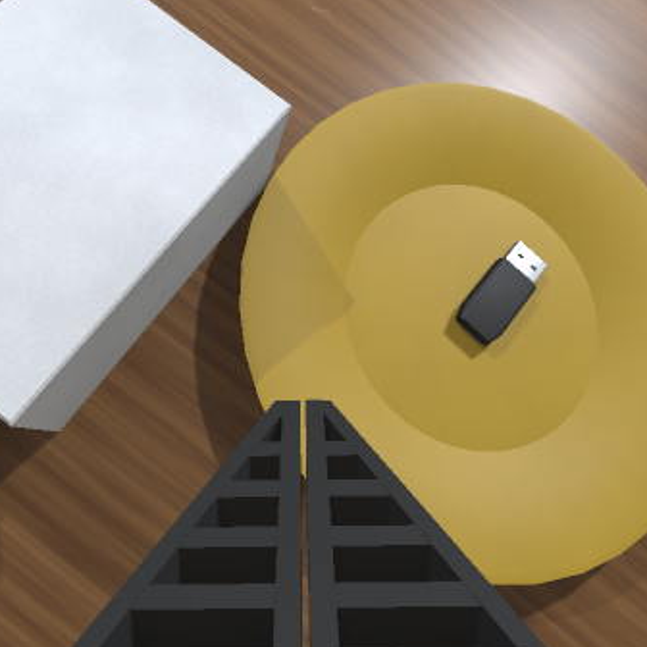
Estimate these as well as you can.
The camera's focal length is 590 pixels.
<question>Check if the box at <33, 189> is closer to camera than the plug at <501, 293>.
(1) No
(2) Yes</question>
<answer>(2)</answer>
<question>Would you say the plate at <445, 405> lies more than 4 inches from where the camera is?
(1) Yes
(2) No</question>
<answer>(1)</answer>
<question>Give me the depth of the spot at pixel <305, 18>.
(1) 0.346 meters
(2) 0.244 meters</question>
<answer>(2)</answer>
